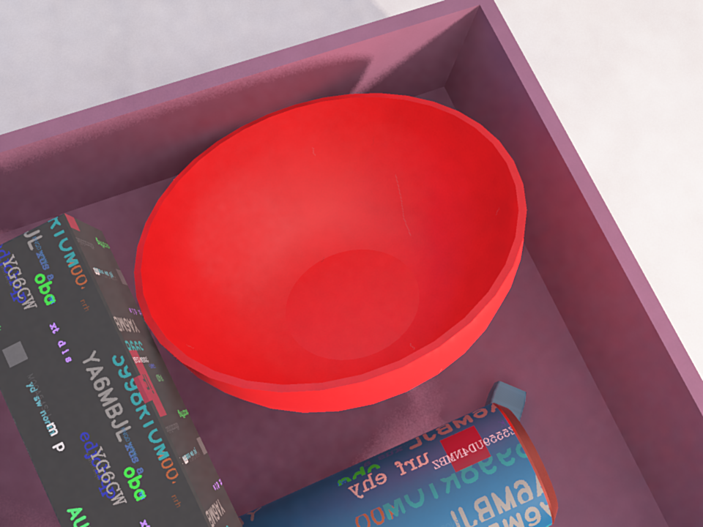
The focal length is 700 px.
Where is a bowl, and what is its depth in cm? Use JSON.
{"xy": [333, 251], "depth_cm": 35.3}
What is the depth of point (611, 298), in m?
0.311
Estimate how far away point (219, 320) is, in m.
0.319
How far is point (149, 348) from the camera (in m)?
0.258
